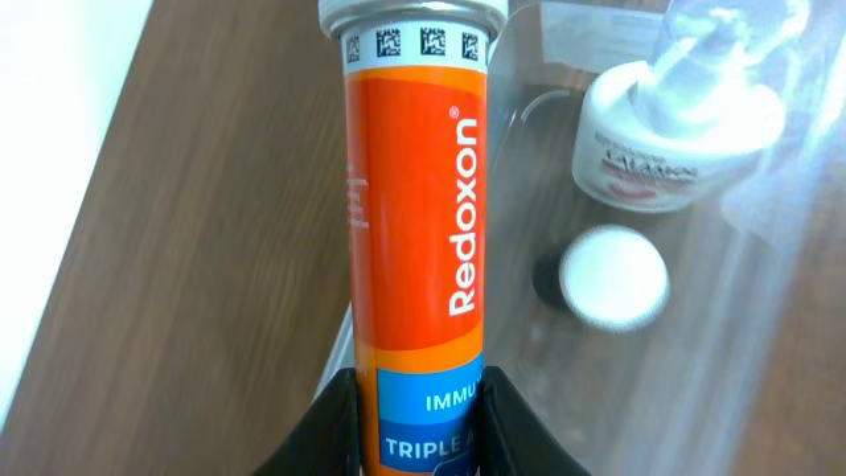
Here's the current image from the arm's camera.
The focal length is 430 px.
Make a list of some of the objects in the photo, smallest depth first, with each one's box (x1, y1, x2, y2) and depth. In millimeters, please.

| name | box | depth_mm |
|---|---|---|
| white bottle with pump | [572, 8, 796, 213] | 156 |
| clear plastic container | [485, 3, 846, 476] | 217 |

